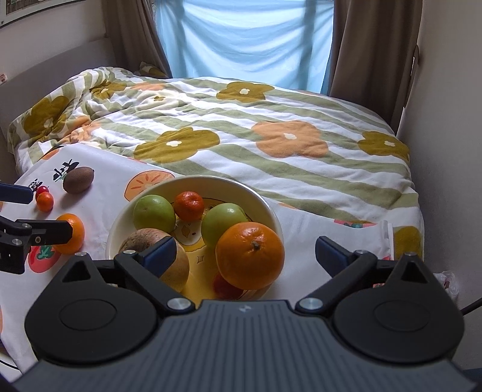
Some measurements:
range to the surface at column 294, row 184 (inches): 24.1
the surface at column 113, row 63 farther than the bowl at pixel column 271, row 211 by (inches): 44.5
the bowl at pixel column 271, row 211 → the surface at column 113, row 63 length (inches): 73.3
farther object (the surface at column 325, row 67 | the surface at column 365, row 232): surface at column 325, row 67
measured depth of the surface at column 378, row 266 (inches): 3.1
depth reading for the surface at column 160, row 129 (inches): 33.6
